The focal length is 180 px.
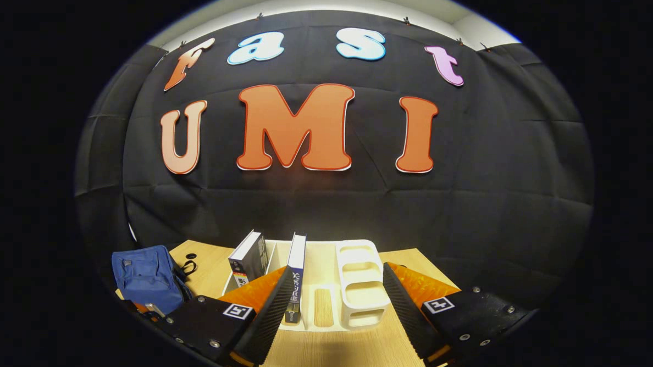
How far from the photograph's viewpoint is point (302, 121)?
1.497 feet

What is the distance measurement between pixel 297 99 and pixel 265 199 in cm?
35.8

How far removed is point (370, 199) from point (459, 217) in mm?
432

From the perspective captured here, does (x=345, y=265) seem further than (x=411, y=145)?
No

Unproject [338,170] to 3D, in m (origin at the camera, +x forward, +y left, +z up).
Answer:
(0.505, -0.034, 0.043)

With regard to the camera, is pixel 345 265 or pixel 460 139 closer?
pixel 345 265

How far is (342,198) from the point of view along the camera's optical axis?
0.535 metres

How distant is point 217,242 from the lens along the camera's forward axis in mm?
590

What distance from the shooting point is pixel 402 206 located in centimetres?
55.0

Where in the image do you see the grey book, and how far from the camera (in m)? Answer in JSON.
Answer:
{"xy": [250, 256], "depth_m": 0.300}

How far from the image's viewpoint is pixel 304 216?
1.808 feet

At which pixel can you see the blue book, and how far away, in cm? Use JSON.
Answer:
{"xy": [297, 256], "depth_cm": 29.9}

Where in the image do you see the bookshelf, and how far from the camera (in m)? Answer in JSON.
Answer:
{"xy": [357, 284], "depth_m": 0.310}

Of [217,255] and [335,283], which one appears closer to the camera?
[335,283]

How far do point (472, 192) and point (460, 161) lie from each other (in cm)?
17.2

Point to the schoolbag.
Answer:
(143, 278)

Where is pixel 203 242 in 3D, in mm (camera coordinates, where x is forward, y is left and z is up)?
(592, 547, -287)

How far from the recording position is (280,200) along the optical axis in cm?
53.1

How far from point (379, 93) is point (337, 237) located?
55.1cm

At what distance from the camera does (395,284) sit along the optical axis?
0.098m

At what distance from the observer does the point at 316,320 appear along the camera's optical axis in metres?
0.296
